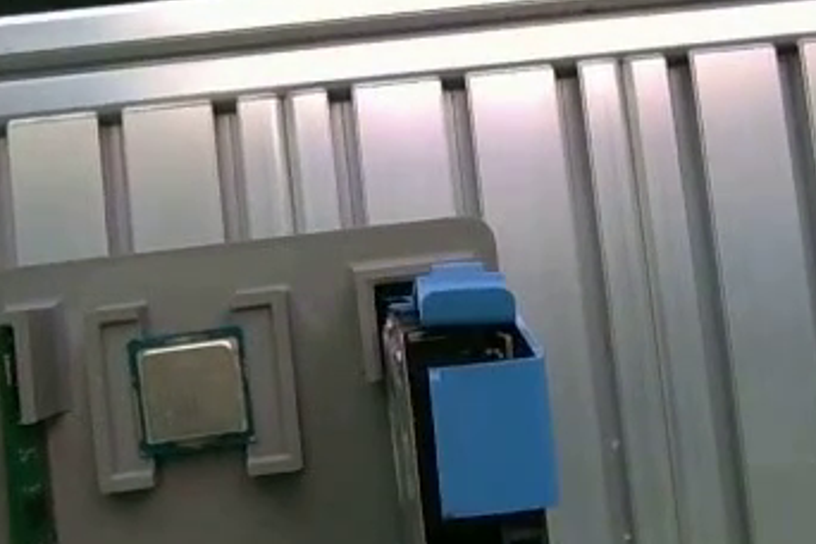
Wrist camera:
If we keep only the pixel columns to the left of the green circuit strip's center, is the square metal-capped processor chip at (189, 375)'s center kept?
No
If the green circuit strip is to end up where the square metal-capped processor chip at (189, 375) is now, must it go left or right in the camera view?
Right
